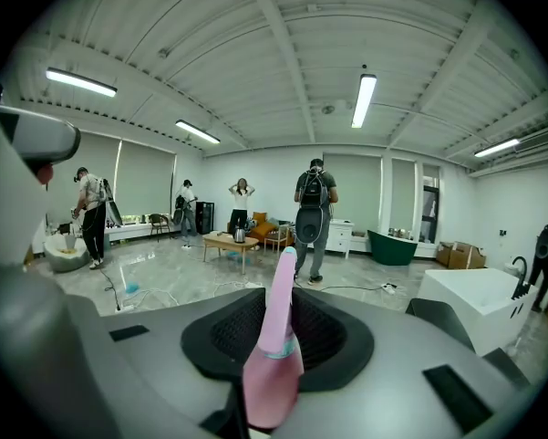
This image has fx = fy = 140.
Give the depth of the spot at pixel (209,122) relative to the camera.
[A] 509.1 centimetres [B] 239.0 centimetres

B

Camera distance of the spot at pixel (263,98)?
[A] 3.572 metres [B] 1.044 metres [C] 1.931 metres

C

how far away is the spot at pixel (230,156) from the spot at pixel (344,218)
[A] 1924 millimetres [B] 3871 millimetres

B

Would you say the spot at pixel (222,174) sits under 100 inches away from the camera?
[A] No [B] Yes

A

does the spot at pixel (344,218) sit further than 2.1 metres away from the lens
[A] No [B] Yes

B

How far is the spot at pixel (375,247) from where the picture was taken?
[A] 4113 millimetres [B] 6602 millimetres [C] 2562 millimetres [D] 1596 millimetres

C

